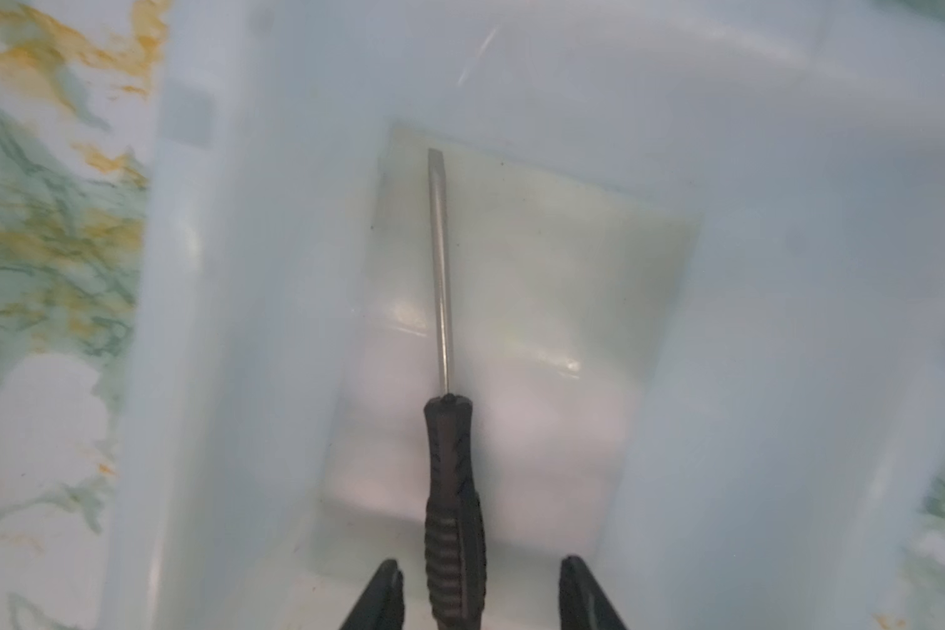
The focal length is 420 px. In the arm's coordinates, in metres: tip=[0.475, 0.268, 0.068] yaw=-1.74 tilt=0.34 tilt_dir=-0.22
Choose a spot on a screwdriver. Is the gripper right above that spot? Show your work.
Screwdriver: pixel (455, 547)
Spot straight below the gripper: (462, 499)
Offset right in the image ≈ -0.003 m
Offset up in the image ≈ -0.014 m
Image right, in the arm's axes = (cos(yaw), sin(yaw)) = (cos(-1.74), sin(-1.74)) = (-0.168, -0.986)
Image up, in the arm's axes = (-sin(yaw), cos(yaw)) = (0.986, -0.168)
Move = offset right × image right + offset up × image up = -0.003 × (-0.168, -0.986) + (-0.014) × (0.986, -0.168) = (-0.013, 0.005) m
Target = tip + move = (0.475, 0.268) + (-0.013, 0.005) = (0.462, 0.273) m
Length of the move = √((-0.013)² + 0.005²) = 0.014 m
Lined up (within 0.02 m)? 0.014 < 0.02, so yes
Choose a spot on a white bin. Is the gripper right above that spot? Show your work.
White bin: pixel (668, 372)
Spot straight below the gripper: (462, 499)
Offset right in the image ≈ 0.067 m
Offset up in the image ≈ 0.035 m
Image right, in the arm's axes = (cos(yaw), sin(yaw)) = (cos(-1.74), sin(-1.74)) = (-0.168, -0.986)
Image up, in the arm's axes = (-sin(yaw), cos(yaw)) = (0.986, -0.168)
Move = offset right × image right + offset up × image up = 0.067 × (-0.168, -0.986) + 0.035 × (0.986, -0.168) = (0.023, -0.072) m
Target = tip + move = (0.475, 0.268) + (0.023, -0.072) = (0.498, 0.196) m
Length of the move = √(0.023² + (-0.072)²) = 0.076 m
Lined up (within 0.02 m)? 0.076 ≥ 0.02, so no
